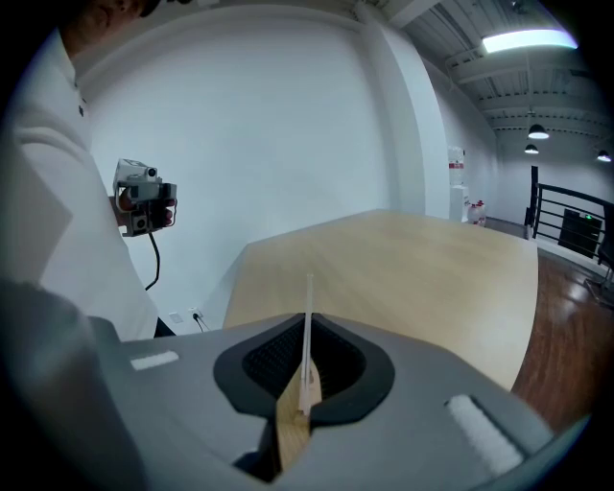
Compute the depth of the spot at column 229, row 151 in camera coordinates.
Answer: Approximately 0.693 m
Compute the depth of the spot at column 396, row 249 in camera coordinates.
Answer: Approximately 0.448 m
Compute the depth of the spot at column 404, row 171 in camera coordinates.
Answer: Approximately 1.001 m
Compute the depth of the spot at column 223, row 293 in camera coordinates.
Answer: Approximately 0.905 m
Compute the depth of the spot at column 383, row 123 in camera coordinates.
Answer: Approximately 0.897 m
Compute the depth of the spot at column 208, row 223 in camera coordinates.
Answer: Approximately 0.767 m
